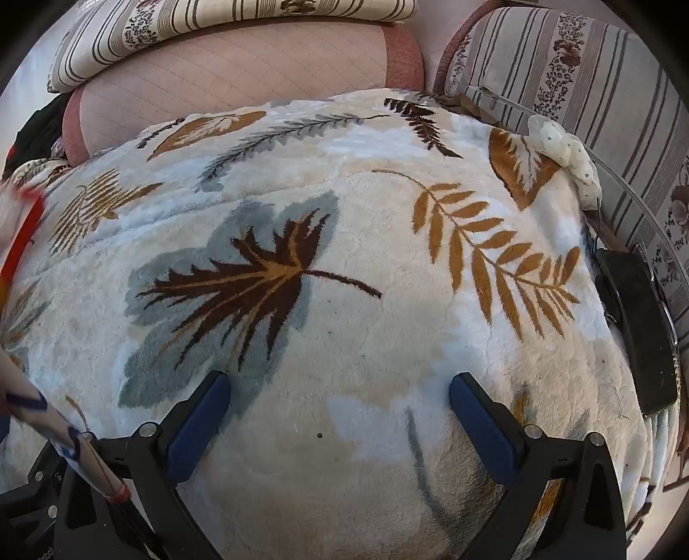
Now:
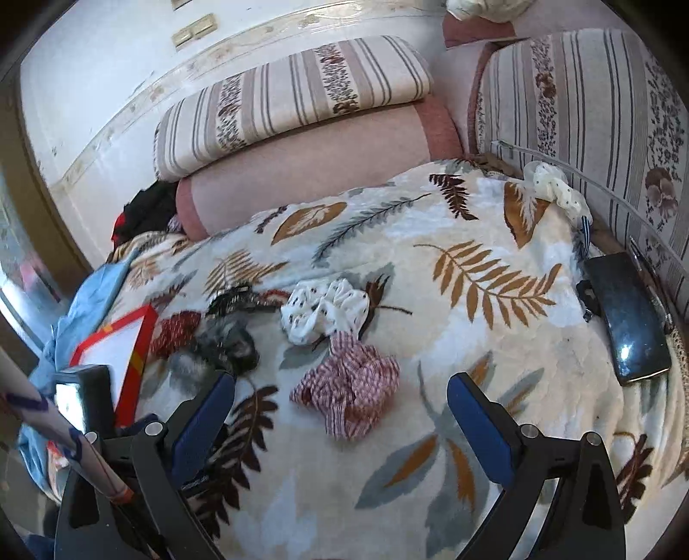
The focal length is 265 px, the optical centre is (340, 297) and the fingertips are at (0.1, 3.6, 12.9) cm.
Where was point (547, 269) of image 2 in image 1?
[563, 250]
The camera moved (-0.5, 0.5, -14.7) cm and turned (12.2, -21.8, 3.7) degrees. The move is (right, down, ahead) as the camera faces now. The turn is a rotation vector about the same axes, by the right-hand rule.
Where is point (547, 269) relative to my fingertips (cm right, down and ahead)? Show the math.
Match in image 1: (563, 250)
Lens distortion: too large to triangulate
Estimated depth ~ 23.4 cm
Right of the camera ~ 23.9 cm
Down from the camera ~ -3.3 cm
From the fingertips = (right, down, depth) - fingertips = (23.9, -3.3, 23.4) - (0.1, 3.6, 12.9) = (23.8, -6.9, 10.5) cm
Between the fingers? no
